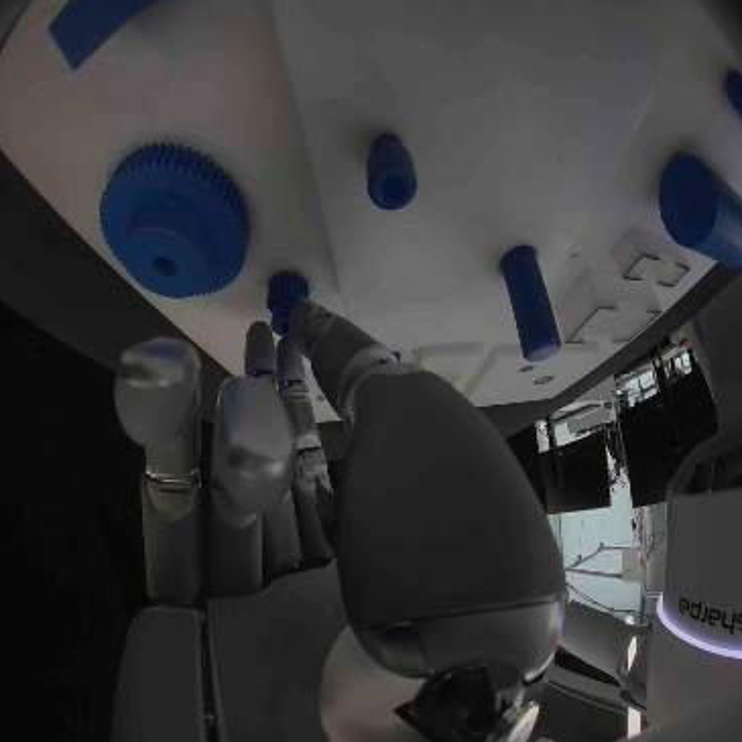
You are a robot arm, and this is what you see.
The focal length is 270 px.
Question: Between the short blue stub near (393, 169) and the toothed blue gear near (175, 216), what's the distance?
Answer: About 0.069 m.

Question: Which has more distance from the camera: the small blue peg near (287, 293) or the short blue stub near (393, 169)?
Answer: The small blue peg.

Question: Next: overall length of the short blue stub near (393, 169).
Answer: About 0.019 m.

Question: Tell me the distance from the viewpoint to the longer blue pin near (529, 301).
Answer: About 0.089 m.

